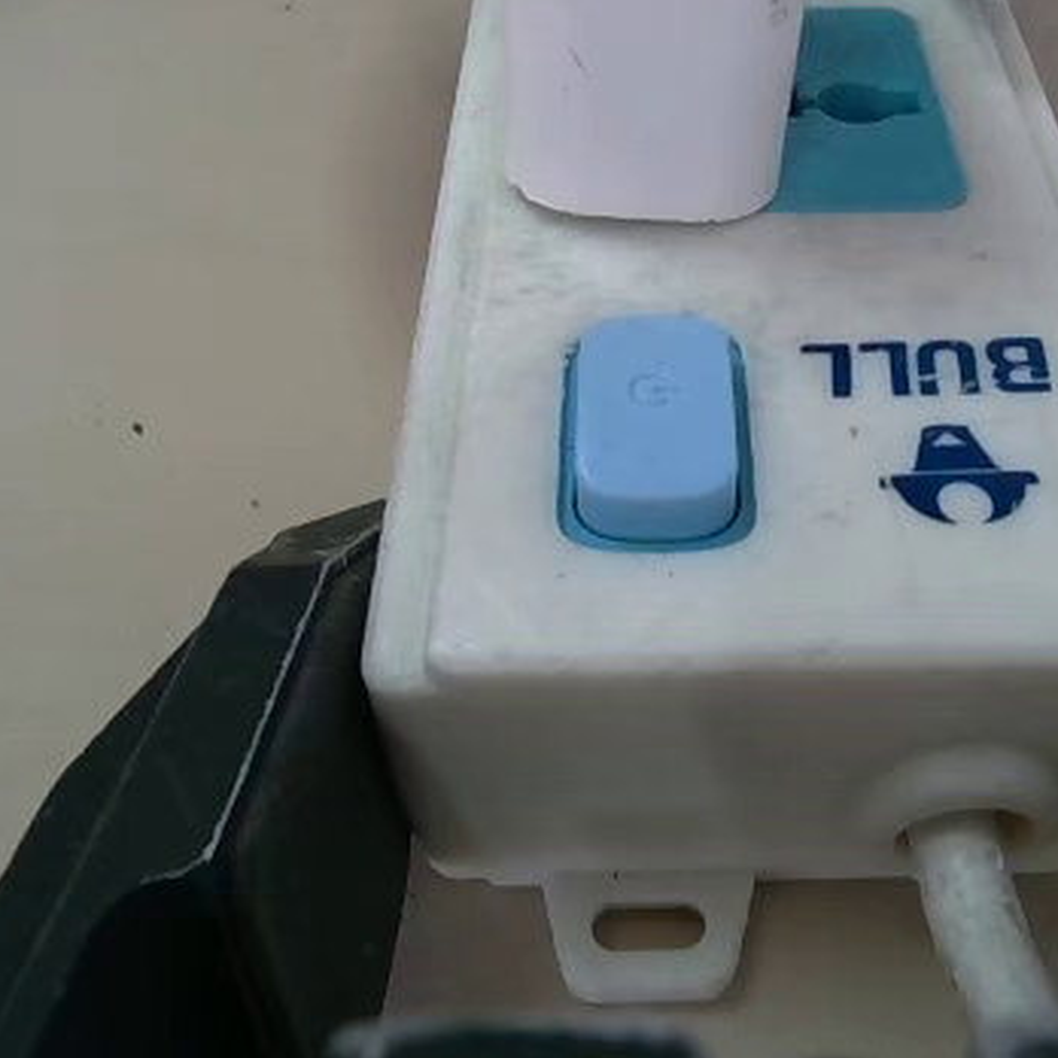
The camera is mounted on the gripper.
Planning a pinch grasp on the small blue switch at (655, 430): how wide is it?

0.5 in

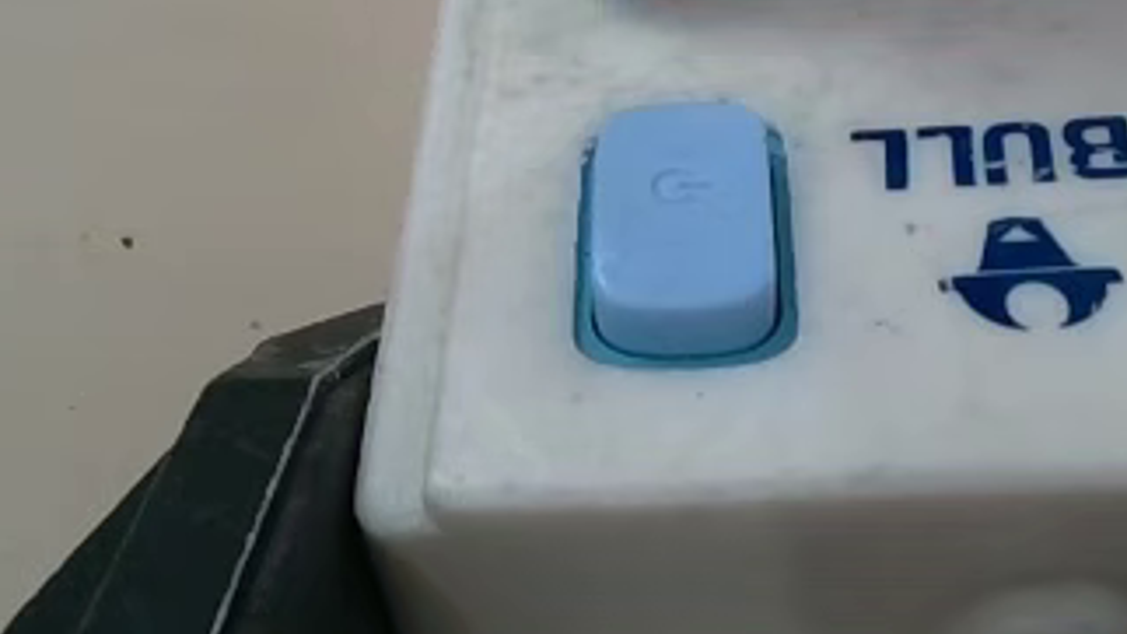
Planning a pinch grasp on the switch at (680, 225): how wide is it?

0.4 in

